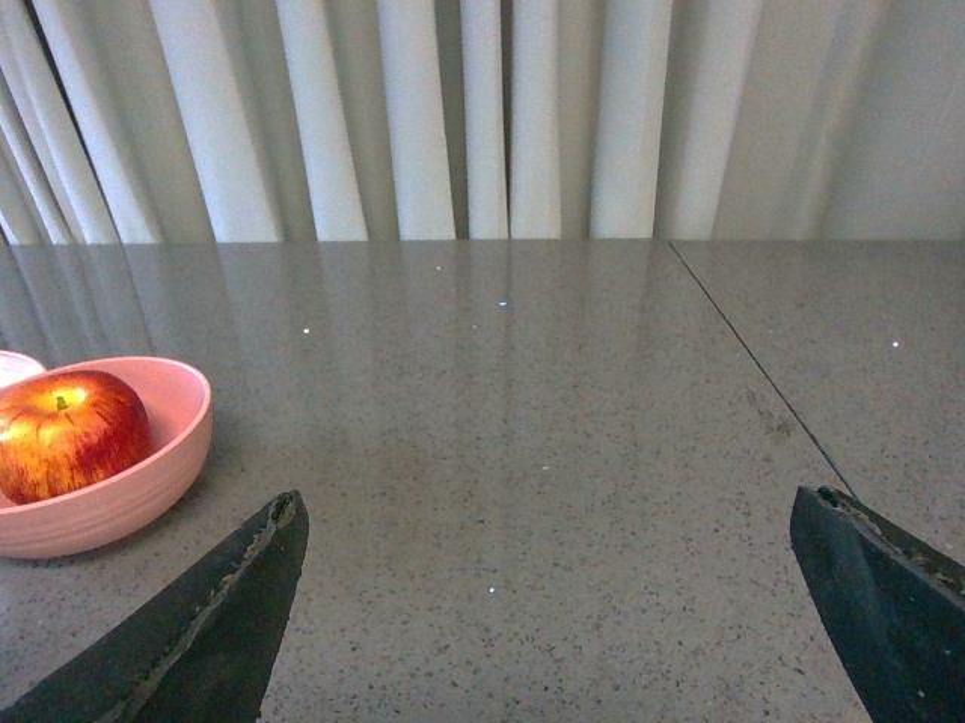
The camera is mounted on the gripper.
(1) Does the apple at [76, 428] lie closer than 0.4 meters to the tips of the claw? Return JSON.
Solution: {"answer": true}
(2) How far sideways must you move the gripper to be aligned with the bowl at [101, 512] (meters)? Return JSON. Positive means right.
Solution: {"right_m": -0.178}
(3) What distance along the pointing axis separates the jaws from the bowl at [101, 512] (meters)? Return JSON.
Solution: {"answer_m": 0.120}
